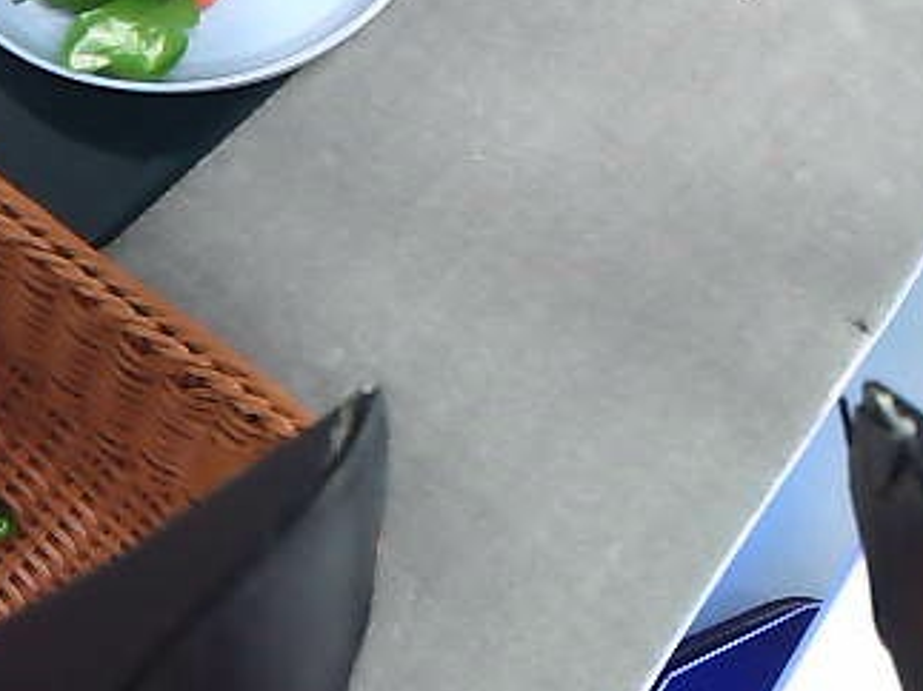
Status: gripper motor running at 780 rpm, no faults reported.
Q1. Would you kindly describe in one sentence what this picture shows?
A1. A gripper's dark jaws reach over a grey surface, with a brown woven basket on the left and part of a pale blue dish holding something green at the top left.

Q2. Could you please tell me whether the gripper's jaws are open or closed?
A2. They are open.

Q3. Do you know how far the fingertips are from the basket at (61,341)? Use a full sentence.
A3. The separation between the fingertips and the basket at (61,341) measures 34.6 centimeters.

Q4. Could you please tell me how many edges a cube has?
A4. Twelve edges

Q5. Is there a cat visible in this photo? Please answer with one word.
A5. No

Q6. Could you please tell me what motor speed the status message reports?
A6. The motor is running at 780 rpm.

